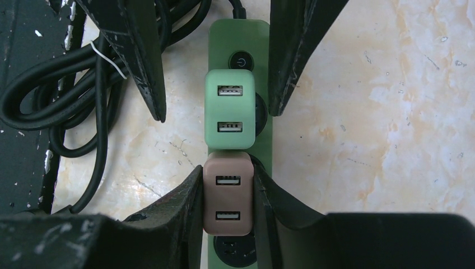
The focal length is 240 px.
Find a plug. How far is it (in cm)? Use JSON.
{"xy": [228, 168], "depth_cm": 12.1}
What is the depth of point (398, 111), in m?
0.20
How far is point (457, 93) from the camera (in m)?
0.21
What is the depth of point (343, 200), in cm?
20.4
